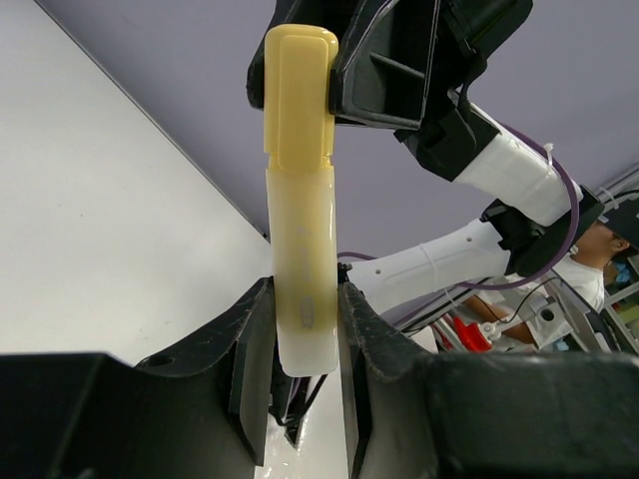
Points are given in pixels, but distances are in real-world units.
**how far between point (288,62) and point (52,83)
A rough figure will do. Don't use digits.**
five hundred fifty millimetres

**From the camera's point of view, is point (288,62) or point (115,103) farther away?**
point (115,103)

**Where along the depth axis is point (526,241), counting from the camera? A rough figure will do. Don't use digits.**
four hundred forty-one millimetres

**how far past point (108,343) is point (218,139), depth-wise
A rough figure will do. Don't use digits.**
three hundred seventy-six millimetres

**How far does the camera sit from point (172,289)? A rough figure will do. Don't use digits.**
four hundred fifty-nine millimetres

**depth from camera for point (52,83)
A rough figure will do. Don't use digits.**
five hundred eleven millimetres

